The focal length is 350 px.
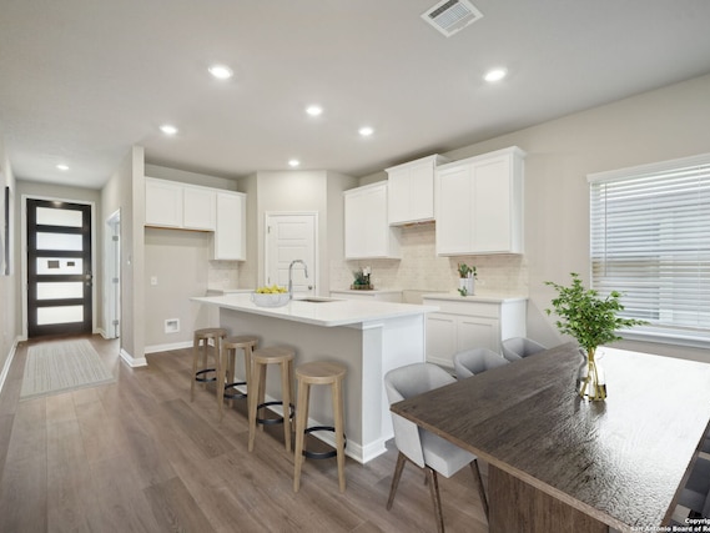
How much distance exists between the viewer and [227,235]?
18.0 ft

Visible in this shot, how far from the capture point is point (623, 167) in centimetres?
331

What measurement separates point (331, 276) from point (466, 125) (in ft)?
9.12

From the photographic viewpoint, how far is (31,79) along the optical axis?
2708mm

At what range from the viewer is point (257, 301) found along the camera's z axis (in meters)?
2.76

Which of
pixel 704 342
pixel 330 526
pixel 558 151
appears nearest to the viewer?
pixel 330 526

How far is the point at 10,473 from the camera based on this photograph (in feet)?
6.66

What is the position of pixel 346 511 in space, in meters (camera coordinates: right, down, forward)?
(-0.05, 1.24, 1.79)

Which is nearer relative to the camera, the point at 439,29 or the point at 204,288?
the point at 439,29

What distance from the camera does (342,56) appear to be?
255 cm

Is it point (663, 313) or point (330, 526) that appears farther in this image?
point (663, 313)

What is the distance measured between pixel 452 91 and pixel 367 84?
2.46 feet

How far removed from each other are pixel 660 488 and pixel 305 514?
4.87 ft

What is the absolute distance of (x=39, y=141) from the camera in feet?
13.1

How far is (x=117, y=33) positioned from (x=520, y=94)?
3131 millimetres

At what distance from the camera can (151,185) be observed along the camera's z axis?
15.4 ft

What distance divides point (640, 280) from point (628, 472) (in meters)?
2.98

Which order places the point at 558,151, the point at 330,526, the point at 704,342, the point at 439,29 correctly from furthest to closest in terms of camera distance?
the point at 558,151, the point at 704,342, the point at 439,29, the point at 330,526

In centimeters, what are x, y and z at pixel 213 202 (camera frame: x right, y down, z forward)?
(-219, -98, 533)

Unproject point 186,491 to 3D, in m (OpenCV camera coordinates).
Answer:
(-0.94, 1.24, 1.90)

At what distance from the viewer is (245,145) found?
4285mm

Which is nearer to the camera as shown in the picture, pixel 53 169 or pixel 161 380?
pixel 161 380

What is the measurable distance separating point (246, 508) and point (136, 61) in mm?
3031
